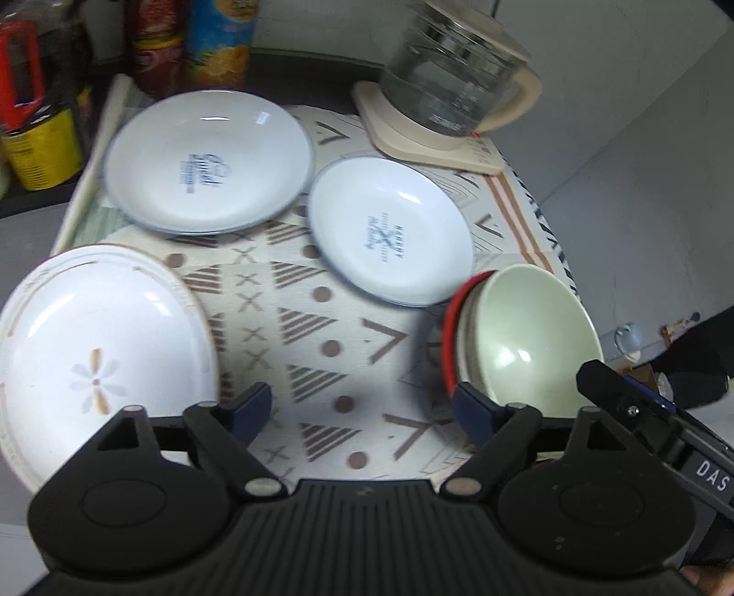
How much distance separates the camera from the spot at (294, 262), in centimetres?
28.6 centimetres, roughly.
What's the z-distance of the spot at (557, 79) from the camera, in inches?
It's roughly 19.1 inches from the lens.
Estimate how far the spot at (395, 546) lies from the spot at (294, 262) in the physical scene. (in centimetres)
Approximately 26.1 centimetres.
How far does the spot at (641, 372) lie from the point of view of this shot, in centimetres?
It's 100.6 centimetres away.
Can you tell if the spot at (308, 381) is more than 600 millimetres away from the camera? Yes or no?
no
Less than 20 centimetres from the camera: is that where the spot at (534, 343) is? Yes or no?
no
